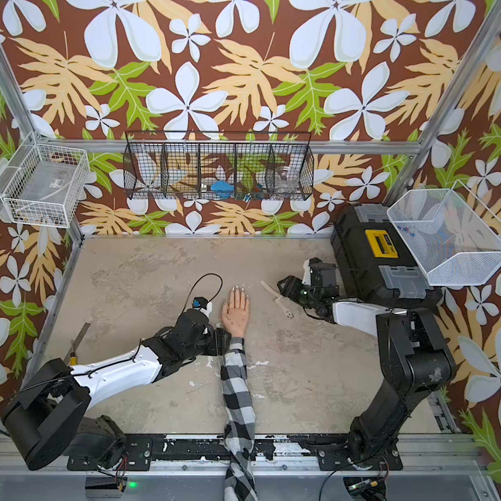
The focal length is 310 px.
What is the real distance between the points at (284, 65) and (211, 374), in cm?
85.8
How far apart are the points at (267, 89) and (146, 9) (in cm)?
34.9
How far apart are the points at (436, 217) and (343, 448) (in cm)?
70.2
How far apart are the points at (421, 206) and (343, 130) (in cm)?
35.3
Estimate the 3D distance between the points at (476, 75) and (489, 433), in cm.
88.9
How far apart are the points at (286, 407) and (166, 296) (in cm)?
50.7
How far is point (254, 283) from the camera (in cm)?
109.1
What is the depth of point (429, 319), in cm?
52.7
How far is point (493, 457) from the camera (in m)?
0.722
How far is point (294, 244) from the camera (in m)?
1.215
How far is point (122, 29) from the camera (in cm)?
73.2
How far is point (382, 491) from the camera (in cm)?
72.0
